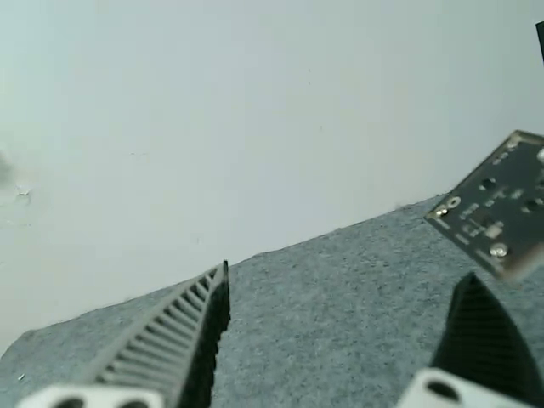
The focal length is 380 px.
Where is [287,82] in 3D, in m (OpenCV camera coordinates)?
(0.020, -0.136, 0.427)

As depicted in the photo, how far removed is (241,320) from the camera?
0.388 m

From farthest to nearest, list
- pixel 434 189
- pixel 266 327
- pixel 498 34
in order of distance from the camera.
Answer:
pixel 434 189
pixel 498 34
pixel 266 327

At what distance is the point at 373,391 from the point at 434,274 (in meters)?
0.128

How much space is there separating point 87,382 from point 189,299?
33 millimetres

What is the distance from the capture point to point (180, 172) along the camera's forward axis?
1.534 ft

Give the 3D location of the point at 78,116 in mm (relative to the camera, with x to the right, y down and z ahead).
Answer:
(-222, -102, 446)

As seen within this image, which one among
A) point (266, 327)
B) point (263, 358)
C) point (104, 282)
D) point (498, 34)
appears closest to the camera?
point (263, 358)

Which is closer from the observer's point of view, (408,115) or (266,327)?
(266,327)

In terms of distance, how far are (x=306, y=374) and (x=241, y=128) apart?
27.3 centimetres

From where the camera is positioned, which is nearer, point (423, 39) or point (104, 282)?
point (423, 39)

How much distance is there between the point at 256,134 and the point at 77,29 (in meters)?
0.221

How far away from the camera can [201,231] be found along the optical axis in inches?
19.43

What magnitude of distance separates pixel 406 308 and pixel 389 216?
0.539 ft

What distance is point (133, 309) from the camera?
1.640 ft

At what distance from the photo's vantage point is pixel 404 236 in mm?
411

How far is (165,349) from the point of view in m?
0.085

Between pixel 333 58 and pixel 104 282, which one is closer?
pixel 333 58

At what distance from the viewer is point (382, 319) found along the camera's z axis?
31.6 centimetres

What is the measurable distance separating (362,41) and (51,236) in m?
0.450

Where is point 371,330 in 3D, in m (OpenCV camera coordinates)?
(0.082, 0.101, 0.310)

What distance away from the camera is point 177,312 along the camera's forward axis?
96 mm

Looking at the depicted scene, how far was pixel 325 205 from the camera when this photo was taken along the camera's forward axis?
47.5 centimetres
